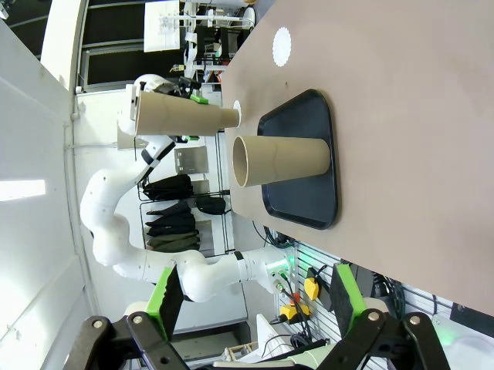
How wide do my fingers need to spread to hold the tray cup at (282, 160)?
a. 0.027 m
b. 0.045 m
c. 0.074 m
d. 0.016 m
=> c
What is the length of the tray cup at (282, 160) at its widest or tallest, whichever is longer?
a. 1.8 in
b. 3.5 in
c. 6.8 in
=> c
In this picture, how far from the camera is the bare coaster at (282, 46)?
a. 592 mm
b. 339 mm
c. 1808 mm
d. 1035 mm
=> a
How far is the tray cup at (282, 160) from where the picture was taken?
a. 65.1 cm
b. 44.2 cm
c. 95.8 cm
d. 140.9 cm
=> b
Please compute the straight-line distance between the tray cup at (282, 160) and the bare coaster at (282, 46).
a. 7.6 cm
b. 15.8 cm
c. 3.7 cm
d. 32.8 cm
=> d
